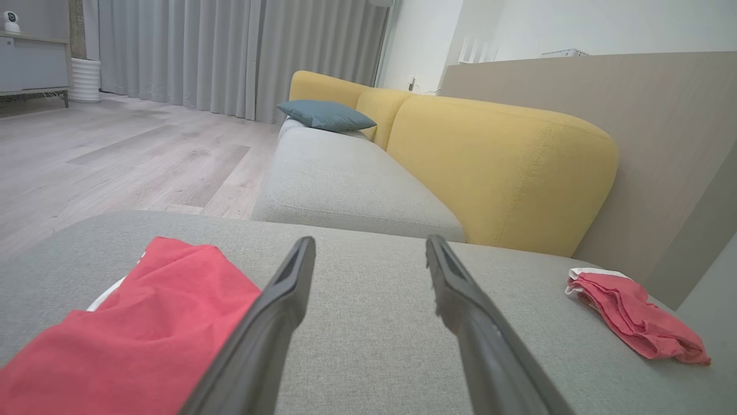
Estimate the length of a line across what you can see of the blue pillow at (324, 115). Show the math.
Physical size ≈ 65.0 cm
Endpoints: (277, 106), (376, 125)
Size in the image = √((376 - 277)² + (125 - 106)²) = 101 px
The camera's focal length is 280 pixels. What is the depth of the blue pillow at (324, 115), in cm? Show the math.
Distance = focal length × physical size / size in the image = 280 × 65.0 / 101 = 180.2 cm
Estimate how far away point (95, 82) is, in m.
2.395
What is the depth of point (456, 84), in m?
1.627
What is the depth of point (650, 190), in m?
0.671
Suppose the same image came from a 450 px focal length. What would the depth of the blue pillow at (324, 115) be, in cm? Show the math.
Distance = focal length × physical size / size in the image = 450 × 65.0 / 101 = 289.6 cm
